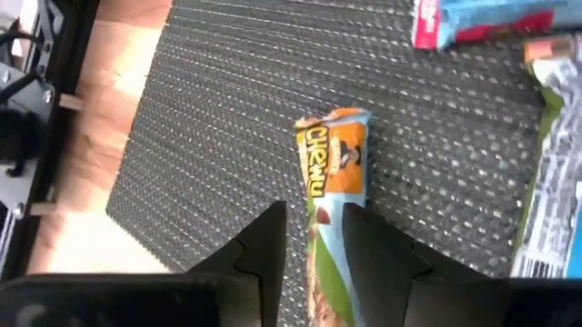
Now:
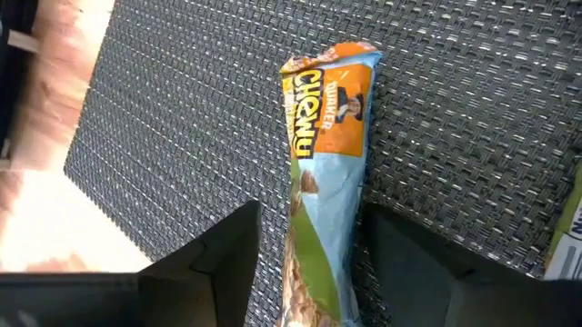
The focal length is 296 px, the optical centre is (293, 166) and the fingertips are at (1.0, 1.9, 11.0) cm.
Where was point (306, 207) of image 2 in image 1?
[321, 235]
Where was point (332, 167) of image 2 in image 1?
[340, 203]
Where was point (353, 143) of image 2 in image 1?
[355, 183]
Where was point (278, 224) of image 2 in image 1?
[299, 250]
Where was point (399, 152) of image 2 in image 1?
[393, 187]
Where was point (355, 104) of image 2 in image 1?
[354, 154]
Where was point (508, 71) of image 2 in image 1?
[471, 122]
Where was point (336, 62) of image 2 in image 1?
[337, 121]
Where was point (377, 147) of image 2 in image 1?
[376, 183]
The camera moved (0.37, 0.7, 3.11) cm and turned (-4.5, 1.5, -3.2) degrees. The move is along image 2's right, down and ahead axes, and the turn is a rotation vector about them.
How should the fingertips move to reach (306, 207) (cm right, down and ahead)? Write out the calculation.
Same point in image 1: (321, 235)
Lens distortion: small
With the camera's turn undone = (321, 235) rotated by (4.5, -1.5, 3.2) degrees = (310, 212)
Shift in y = 212 - 207 = 5 px, too small to triangulate
Depth ≈ 9.9 cm
Right of the camera = (x - centre x) · depth / focal length = (306 - 293) · 9.9 / 296 = 0.4 cm
Down from the camera = (y - centre y) · depth / focal length = (207 - 166) · 9.9 / 296 = 1.4 cm
Offset = (right, down, depth) - fingertips = (0.4, 1.4, 9.9) - (1.0, 1.9, 11.0) = (-0.6, -0.5, -1.1) cm
Between the fingers? yes
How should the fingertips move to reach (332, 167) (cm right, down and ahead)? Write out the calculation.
Same point in image 1: (340, 203)
Lens distortion: small
With the camera's turn undone = (340, 203) rotated by (4.5, -1.5, 3.2) degrees = (330, 182)
Shift in y = 182 - 167 = 15 px
Pixels from centre = 182 - 166 = 16 px
Depth = (focal length · move down - pixels from centre · move ahead) / shift = (296 · 0.7 - 16 · 3.11) / 15 = (207.2 - 49.76) / 15 = 157.44 / 15 = 10.5 cm
Right of the camera = (x - centre x) · depth / focal length = (332 - 293) · 10.5 / 296 = 1.4 cm
Down from the camera = (y - centre y) · depth / focal length = (167 - 166) · 10.5 / 296 = 0.0 cm
Offset = (right, down, depth) - fingertips = (1.4, 0.0, 10.5) - (1.0, 1.9, 11.0) = (0.4, -1.9, -0.5) cm
Between the fingers? no
